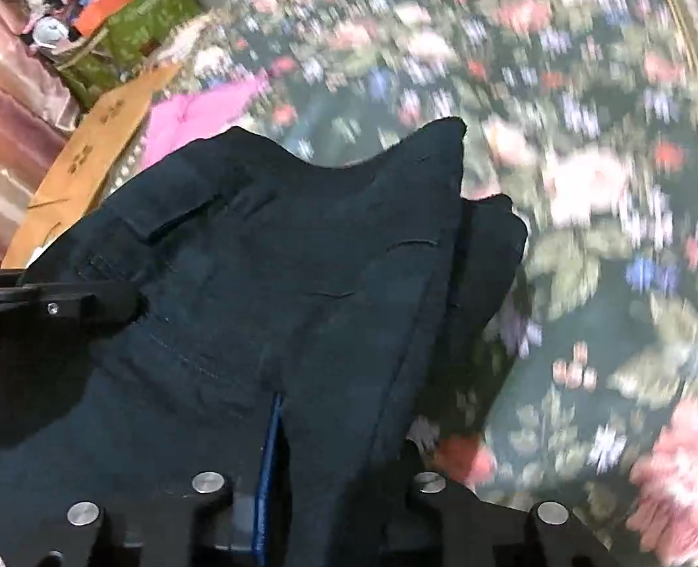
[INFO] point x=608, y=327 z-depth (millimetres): 146
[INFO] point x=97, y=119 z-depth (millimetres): 746
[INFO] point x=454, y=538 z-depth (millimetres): 60
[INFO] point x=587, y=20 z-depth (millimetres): 261
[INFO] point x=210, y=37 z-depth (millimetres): 554
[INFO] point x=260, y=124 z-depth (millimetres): 289
